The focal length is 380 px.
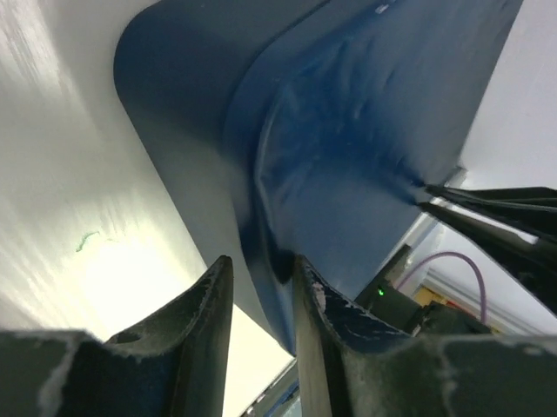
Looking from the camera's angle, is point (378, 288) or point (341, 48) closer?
point (341, 48)

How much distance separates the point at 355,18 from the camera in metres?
0.103

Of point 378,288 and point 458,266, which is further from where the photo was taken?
point 458,266

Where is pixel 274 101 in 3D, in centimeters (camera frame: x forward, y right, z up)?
(9.2, -0.1, 2.6)

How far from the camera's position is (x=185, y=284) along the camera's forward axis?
0.205 m

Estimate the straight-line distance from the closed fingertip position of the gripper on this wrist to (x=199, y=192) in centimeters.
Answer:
3.8

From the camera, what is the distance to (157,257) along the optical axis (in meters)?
0.178

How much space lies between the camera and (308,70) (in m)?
0.095

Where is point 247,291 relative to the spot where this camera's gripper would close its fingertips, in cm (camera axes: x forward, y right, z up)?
(0.9, -0.6, -1.6)

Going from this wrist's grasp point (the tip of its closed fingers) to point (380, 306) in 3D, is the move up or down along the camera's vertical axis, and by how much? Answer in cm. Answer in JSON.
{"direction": "down", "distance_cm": 11.2}

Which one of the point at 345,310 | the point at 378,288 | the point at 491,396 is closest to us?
the point at 491,396

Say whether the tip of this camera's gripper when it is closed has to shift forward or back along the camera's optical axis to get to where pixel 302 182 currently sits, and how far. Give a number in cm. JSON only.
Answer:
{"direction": "back", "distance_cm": 2.9}

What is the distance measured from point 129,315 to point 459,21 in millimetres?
197

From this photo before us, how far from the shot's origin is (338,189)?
0.468ft

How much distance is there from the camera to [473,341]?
1.32 inches

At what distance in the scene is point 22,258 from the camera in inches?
4.97

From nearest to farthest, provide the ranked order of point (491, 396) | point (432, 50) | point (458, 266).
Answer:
point (491, 396) → point (432, 50) → point (458, 266)

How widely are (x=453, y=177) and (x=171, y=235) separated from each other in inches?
23.58

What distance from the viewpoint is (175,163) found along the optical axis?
0.127 m

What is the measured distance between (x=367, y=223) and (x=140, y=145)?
11.1 centimetres

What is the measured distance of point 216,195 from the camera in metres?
0.117

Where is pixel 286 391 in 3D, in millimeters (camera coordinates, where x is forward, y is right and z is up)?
(427, 9, -209)

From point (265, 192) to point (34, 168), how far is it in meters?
0.075

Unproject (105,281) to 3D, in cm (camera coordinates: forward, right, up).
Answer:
(16.0, -7.5, -3.2)

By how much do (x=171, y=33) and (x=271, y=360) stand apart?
0.331 metres

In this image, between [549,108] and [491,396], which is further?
[549,108]
